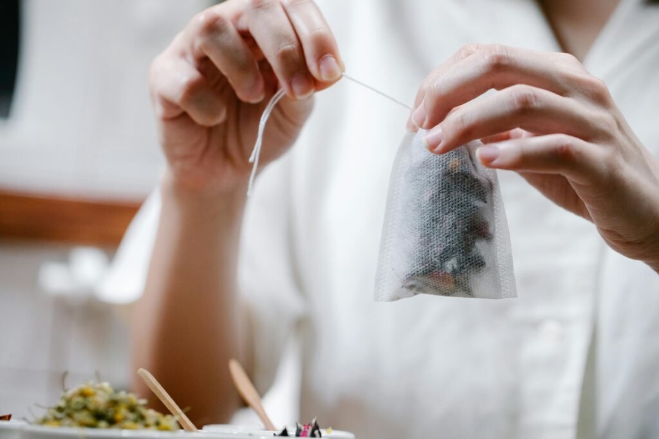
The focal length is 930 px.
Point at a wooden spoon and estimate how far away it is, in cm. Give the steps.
Position in the image: (249, 392)
Edges: (229, 360), (271, 430)
Size in the image = sqrt((271 - 229)^2 + (430 - 360)^2) = 82 px
Actual size: about 3.8 cm
Depth = focal length * actual size / size in the image = 930 * 3.8 / 82 = 43.1 cm
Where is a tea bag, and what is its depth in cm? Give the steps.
Position in the image: (443, 227)
Edges: (425, 131), (455, 295)
Size in the image = sqrt((455 - 425)^2 + (295 - 131)^2) = 167 px
Actual size: about 7.4 cm
Depth = focal length * actual size / size in the image = 930 * 7.4 / 167 = 41.2 cm
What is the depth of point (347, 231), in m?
0.589
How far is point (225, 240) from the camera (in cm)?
55.3
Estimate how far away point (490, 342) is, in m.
0.544
